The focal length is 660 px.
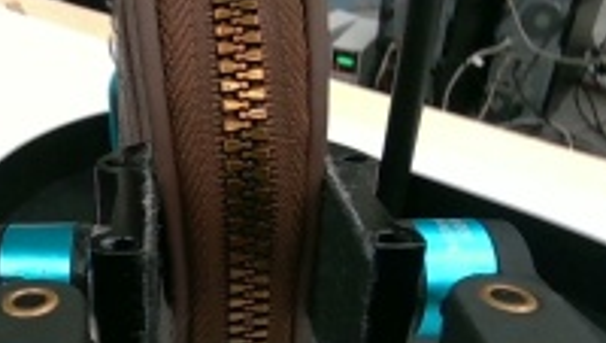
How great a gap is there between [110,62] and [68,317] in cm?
40.0

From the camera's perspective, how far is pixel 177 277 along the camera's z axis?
96mm

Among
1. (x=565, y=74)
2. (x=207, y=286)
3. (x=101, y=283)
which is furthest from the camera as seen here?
(x=565, y=74)

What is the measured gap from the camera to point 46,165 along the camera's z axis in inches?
11.74

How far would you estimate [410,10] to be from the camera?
0.233 meters

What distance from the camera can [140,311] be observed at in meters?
0.078

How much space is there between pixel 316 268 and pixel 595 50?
1.918 m

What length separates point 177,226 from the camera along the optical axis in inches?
3.67

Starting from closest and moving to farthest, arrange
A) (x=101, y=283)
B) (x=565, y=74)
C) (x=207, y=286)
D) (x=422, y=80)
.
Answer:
(x=101, y=283) < (x=207, y=286) < (x=422, y=80) < (x=565, y=74)

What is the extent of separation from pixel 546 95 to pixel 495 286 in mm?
1657

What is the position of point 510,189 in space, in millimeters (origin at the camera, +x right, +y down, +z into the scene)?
(98, 10, 344)

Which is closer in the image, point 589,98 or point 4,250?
point 4,250

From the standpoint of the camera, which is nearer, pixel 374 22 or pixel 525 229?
pixel 525 229

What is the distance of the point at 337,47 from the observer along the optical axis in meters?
1.686

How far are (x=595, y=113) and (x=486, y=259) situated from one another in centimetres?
177.1

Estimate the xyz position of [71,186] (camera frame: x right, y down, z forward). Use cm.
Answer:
(-11.2, 0.7, 30.6)

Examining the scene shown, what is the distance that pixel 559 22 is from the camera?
61.25 inches

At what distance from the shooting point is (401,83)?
0.809 ft

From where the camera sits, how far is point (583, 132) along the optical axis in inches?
65.86

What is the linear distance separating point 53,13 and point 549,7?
4.164 ft

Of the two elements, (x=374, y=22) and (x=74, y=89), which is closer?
(x=74, y=89)

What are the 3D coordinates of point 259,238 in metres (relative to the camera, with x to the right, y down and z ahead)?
(-0.007, 0.010, 0.096)

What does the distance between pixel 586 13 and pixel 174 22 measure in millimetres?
1709
